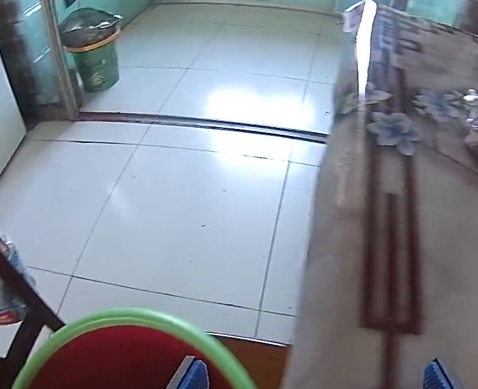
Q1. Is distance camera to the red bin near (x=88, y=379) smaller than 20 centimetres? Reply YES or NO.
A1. NO

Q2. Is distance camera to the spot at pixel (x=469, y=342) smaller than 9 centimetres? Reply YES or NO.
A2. NO

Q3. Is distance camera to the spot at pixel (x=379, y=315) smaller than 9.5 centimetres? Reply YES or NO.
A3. NO

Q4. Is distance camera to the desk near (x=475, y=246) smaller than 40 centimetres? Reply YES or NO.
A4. YES

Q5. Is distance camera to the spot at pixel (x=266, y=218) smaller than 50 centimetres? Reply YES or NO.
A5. NO

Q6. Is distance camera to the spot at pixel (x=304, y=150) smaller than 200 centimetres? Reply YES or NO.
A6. YES

